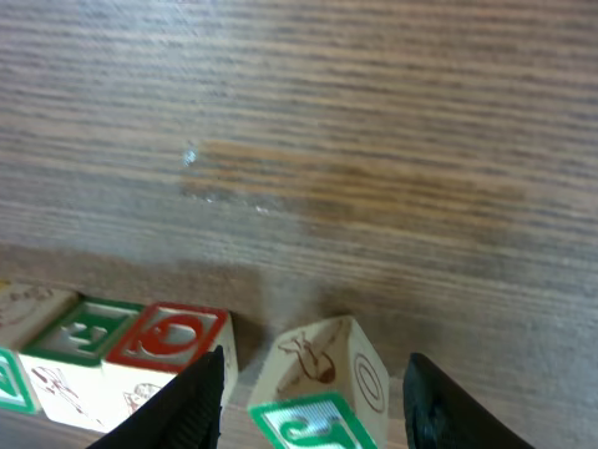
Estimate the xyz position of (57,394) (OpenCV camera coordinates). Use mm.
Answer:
(-75, 53, 129)

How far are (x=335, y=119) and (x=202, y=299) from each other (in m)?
0.076

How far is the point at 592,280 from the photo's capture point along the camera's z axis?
10.3 centimetres

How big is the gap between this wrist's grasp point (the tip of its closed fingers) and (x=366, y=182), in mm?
49

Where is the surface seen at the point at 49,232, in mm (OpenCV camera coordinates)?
(-85, 3, 140)

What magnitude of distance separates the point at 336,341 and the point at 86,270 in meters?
0.091

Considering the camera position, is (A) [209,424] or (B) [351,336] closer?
(A) [209,424]

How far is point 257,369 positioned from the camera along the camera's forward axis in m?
0.146

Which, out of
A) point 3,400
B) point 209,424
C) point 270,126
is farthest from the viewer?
point 3,400

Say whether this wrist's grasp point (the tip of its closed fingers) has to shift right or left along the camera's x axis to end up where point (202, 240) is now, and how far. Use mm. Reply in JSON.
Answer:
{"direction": "left", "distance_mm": 33}

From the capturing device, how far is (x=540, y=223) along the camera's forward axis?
0.100 meters

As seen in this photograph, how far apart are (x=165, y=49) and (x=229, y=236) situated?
0.054 meters

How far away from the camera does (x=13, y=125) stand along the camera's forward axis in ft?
0.407

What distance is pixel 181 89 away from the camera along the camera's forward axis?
4.20 inches

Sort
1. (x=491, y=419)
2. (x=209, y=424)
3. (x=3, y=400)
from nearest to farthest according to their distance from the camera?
(x=491, y=419) → (x=209, y=424) → (x=3, y=400)

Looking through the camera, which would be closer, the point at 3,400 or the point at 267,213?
the point at 267,213

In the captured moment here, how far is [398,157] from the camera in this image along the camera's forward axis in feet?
0.331

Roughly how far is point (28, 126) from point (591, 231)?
159mm

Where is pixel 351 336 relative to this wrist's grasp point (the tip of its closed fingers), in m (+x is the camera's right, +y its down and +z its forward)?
(0.012, -0.002, 0.022)

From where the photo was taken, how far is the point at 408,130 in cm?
9.7

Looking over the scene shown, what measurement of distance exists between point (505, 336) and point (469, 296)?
0.018 m

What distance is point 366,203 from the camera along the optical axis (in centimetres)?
10.8

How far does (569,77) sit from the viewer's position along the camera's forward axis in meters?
0.085

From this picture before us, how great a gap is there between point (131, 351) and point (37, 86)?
80mm

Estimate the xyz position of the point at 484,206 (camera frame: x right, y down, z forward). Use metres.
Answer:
(0.047, -0.005, 0.101)

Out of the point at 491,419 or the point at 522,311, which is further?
the point at 522,311

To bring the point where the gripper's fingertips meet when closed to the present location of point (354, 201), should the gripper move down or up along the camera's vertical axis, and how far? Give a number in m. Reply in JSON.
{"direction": "up", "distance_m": 0.041}
